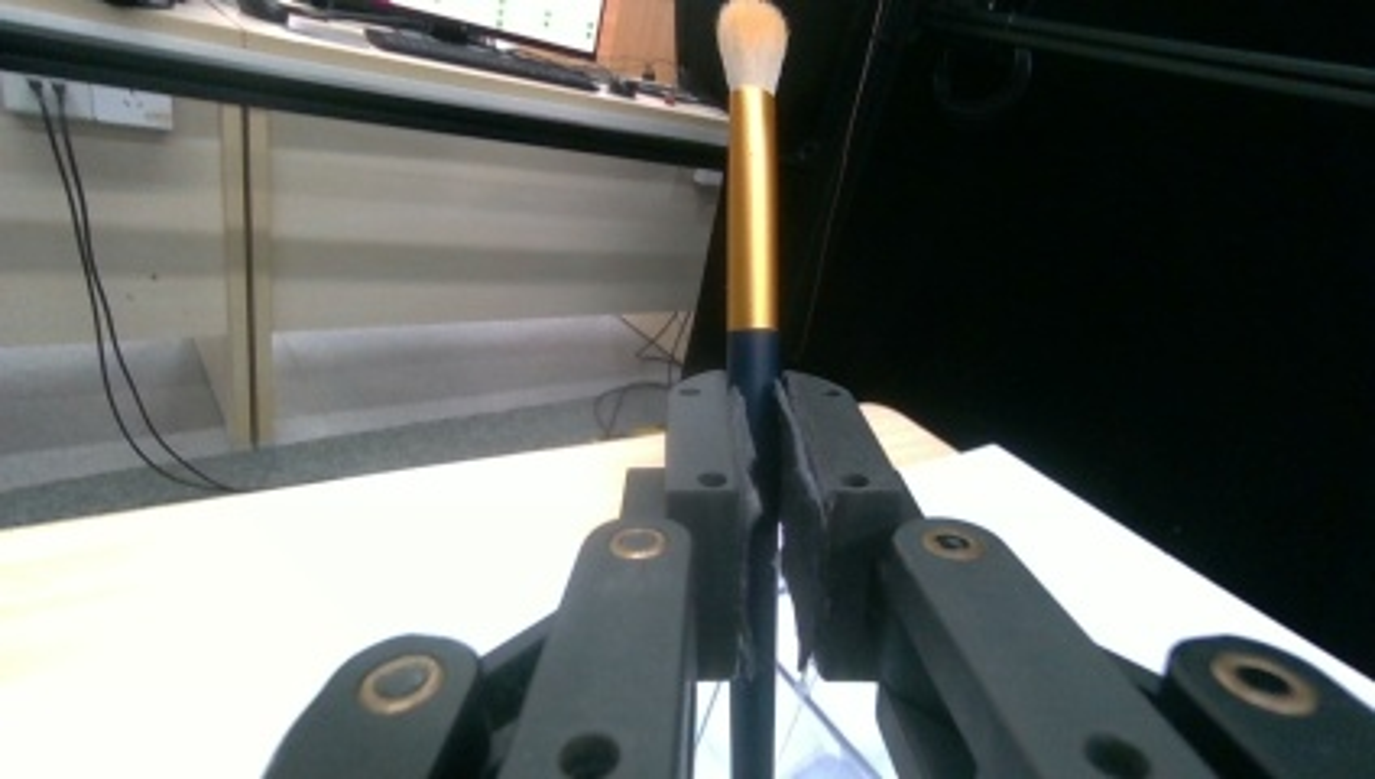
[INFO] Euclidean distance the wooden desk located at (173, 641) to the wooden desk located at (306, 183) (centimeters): 115
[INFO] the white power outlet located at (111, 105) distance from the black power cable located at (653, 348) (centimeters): 144
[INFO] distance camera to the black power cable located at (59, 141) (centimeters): 92
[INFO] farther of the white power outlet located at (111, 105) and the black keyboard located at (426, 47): black keyboard
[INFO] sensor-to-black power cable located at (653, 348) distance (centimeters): 219
